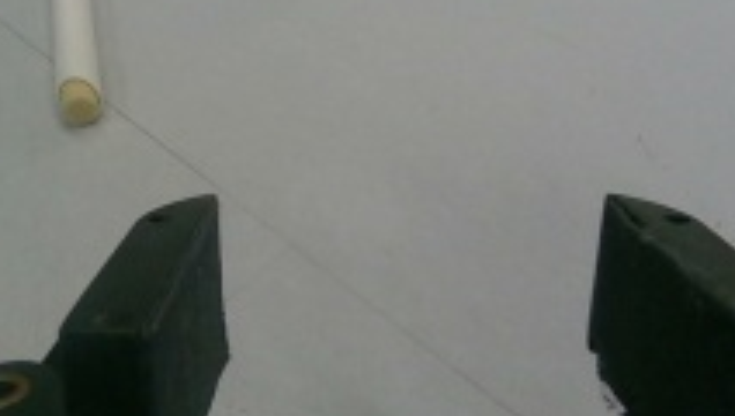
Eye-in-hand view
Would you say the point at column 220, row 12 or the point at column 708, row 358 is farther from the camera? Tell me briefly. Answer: The point at column 220, row 12 is deeper.
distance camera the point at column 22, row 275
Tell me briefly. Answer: The depth is 7.1 inches.
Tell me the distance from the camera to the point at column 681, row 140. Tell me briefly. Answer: It's about 8.1 inches away.
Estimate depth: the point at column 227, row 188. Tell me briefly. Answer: It's about 7.8 inches away.
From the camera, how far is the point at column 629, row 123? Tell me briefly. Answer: Approximately 8.3 inches.
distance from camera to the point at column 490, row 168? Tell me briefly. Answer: Approximately 7.9 inches.
